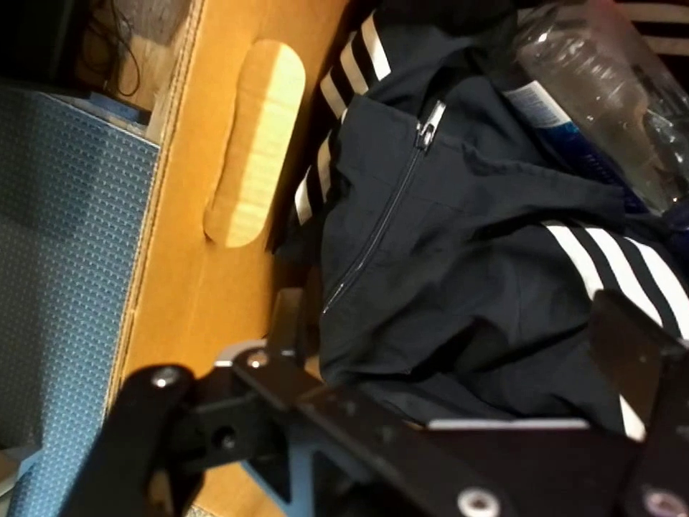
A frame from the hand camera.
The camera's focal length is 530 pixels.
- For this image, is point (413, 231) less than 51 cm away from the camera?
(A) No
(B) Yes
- (B) Yes
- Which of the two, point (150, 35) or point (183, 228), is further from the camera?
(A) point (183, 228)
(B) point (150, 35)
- (B) point (150, 35)
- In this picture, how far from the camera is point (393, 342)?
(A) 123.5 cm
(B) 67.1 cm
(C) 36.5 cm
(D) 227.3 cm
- (C) 36.5 cm
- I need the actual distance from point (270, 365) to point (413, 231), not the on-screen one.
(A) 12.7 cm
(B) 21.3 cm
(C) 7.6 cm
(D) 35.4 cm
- (B) 21.3 cm
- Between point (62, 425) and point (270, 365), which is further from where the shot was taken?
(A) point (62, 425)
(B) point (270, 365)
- (A) point (62, 425)
